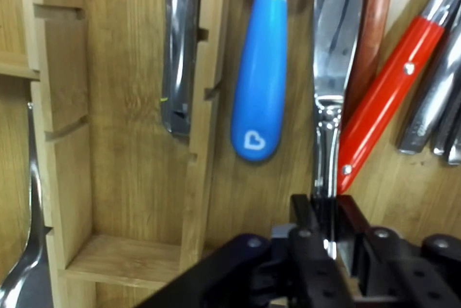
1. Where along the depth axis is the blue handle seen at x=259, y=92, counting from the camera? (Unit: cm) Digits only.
15.6
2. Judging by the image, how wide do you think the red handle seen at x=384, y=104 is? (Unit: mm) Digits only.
15
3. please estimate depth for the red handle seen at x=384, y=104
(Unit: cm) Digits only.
15.6
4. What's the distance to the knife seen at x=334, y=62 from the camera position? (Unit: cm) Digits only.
14.9
